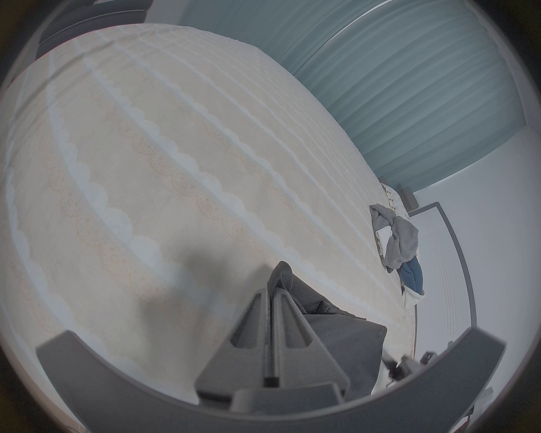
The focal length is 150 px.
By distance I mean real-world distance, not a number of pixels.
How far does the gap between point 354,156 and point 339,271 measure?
71.9cm

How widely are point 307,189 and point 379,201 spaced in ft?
2.28

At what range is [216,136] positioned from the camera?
153 mm

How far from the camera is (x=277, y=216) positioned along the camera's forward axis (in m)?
0.17

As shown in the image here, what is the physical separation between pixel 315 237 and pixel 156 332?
7.77 inches

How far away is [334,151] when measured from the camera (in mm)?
436

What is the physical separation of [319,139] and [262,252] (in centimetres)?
38.6

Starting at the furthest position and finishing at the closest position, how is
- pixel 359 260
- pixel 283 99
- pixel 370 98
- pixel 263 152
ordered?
pixel 370 98 → pixel 283 99 → pixel 359 260 → pixel 263 152

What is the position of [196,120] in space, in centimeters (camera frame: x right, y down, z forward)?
(-8.7, -11.4, 14.4)

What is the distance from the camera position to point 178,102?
0.14 metres

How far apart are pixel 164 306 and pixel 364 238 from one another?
0.39m

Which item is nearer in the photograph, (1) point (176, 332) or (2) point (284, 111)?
(1) point (176, 332)

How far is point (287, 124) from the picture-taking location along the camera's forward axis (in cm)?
28.5

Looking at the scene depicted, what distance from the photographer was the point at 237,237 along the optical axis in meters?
0.13

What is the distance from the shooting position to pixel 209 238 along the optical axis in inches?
4.43

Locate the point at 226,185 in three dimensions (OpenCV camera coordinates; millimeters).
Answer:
(-42, -30, 140)

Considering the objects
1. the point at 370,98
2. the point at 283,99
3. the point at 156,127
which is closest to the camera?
the point at 156,127

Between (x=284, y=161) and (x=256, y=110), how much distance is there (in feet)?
0.40

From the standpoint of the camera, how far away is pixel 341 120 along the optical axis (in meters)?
1.05

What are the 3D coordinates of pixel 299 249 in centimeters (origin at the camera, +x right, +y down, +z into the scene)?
(3.6, 3.9, 17.0)

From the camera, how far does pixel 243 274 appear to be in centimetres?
11.9

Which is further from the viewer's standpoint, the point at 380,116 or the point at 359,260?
the point at 380,116

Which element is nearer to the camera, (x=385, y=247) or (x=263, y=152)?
(x=263, y=152)
